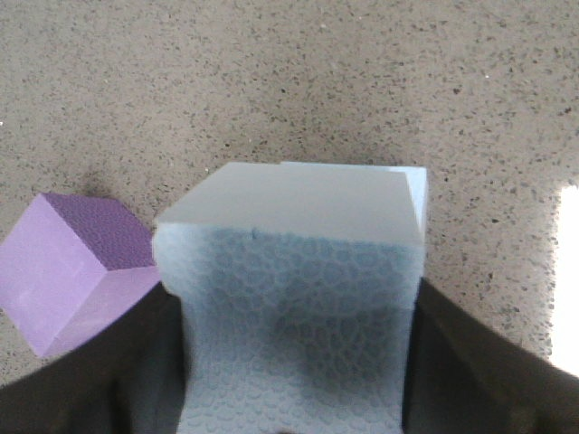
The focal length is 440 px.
<question>Quick one: depth of the point at x=20, y=395 (cm)? No need to be exact.</question>
<answer>7 cm</answer>
<question>Measure how much further back the point at x=483, y=295 is relative to the held block at x=294, y=299. Use cm. No need to be exact.</question>
<answer>12 cm</answer>
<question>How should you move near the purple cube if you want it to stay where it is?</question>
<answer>Keep your fingers clear of its near side so you don't nudge it.</answer>
<question>need distance the held block at x=294, y=299 to the point at x=77, y=178
Use cm. No need to be exact.</question>
<answer>25 cm</answer>
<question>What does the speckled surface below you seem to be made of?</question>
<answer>Concrete or stone</answer>
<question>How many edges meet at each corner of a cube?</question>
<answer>Three edges meet at each corner of a cube.</answer>
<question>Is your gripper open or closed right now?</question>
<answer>It is closed around a light blue block.</answer>
